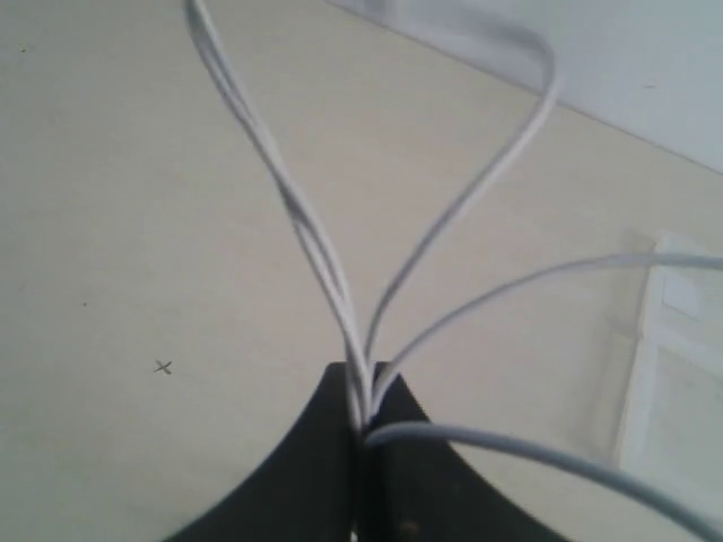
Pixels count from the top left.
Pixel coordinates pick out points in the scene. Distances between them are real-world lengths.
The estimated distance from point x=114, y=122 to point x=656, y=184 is 0.410 metres.
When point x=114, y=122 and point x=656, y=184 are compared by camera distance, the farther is point x=656, y=184.
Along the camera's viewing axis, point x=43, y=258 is 0.304 metres out.
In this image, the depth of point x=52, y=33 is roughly 0.432 metres.
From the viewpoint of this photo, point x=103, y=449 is 0.249 metres away.
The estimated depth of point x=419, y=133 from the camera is 0.438 metres.
